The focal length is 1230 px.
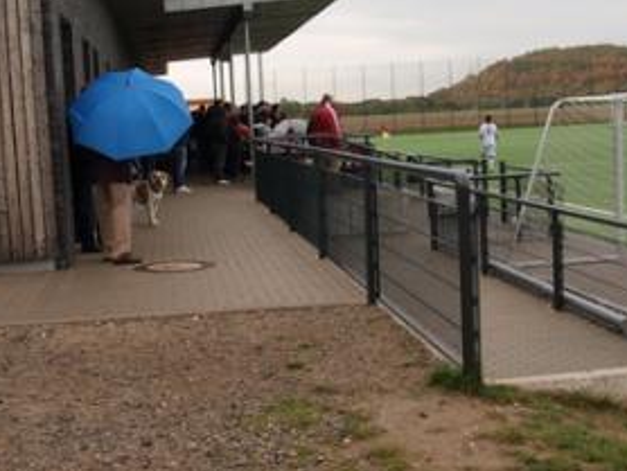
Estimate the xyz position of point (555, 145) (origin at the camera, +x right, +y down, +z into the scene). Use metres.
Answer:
(6.73, -2.50, 34.07)

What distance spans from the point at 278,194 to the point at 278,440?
10.7m

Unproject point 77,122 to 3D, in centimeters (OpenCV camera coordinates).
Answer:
(-221, -106, 1156)

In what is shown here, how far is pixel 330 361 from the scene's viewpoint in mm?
7221

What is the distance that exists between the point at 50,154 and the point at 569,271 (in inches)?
192

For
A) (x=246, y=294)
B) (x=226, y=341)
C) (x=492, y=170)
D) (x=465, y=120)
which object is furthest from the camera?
(x=465, y=120)

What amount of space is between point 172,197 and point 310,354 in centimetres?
1510

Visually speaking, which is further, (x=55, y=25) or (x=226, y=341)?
(x=55, y=25)

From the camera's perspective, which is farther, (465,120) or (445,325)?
(465,120)

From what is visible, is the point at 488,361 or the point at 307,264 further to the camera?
the point at 307,264

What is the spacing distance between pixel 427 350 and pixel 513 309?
353 centimetres

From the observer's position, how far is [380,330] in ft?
26.3

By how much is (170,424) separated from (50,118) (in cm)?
598

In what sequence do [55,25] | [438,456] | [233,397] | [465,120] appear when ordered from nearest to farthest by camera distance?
[438,456], [233,397], [55,25], [465,120]

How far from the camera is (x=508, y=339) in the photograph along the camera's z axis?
936 centimetres

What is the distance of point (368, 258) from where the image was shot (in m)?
8.97

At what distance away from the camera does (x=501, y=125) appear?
7384cm

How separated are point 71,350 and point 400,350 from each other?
2.08 m

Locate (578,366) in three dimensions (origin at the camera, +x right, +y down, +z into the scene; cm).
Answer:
(179, 88, 828)

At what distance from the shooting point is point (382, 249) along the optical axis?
877cm

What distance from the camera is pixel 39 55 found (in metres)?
11.1

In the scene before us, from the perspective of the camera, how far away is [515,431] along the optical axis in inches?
225

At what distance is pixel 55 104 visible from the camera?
1146 centimetres
